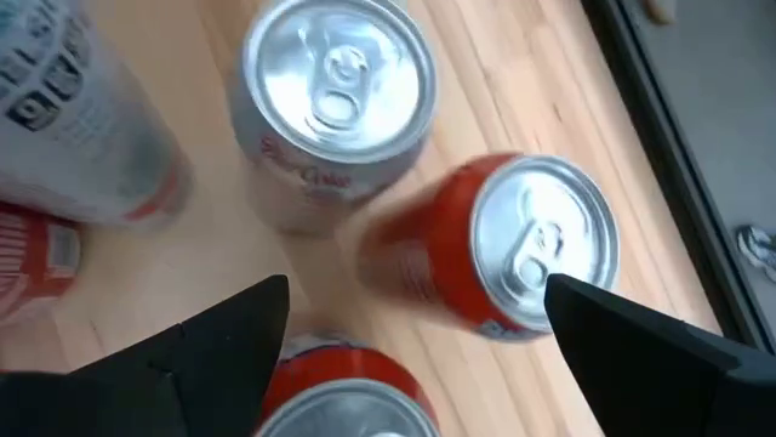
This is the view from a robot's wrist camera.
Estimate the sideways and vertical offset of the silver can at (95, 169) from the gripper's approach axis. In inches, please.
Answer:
It's 3.7 in to the left and 1.2 in up.
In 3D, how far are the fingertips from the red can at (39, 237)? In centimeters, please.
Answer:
Close to 14.3 cm.
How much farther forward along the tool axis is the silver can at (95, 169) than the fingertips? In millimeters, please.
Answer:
About 14 mm.
